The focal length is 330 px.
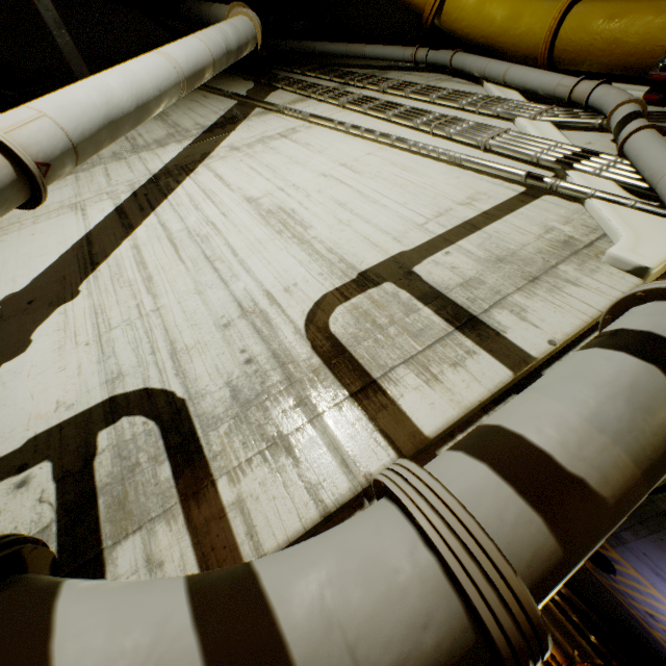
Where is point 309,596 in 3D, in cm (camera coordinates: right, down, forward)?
(-6, 70, 89)

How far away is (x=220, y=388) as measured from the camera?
2127mm

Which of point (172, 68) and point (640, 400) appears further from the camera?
point (172, 68)

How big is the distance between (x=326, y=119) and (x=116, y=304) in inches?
164

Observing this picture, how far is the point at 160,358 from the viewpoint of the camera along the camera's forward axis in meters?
2.37

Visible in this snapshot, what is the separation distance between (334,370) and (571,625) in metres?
17.9

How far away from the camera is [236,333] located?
2439 mm

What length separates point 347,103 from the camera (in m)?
5.58

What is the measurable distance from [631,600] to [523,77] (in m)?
13.6

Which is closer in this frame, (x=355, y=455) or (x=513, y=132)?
(x=355, y=455)

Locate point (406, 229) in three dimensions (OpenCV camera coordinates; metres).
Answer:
(0.67, -0.95, 3.06)

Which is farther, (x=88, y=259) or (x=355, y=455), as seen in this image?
(x=88, y=259)

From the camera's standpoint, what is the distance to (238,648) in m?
0.81

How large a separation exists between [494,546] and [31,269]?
457 centimetres

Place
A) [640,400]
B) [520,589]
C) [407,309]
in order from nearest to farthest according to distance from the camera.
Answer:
[520,589]
[640,400]
[407,309]

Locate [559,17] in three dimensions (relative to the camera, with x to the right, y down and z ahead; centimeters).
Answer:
(311, -435, 458)

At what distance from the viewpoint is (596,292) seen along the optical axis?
226cm

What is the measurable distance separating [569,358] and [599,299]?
1.15 m

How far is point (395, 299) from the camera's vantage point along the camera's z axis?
8.09 ft

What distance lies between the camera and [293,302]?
2.59m

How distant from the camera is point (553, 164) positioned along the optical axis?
3.32 m

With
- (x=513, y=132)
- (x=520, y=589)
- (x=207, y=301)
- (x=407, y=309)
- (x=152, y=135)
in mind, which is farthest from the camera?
(x=152, y=135)

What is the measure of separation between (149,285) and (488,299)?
282 cm
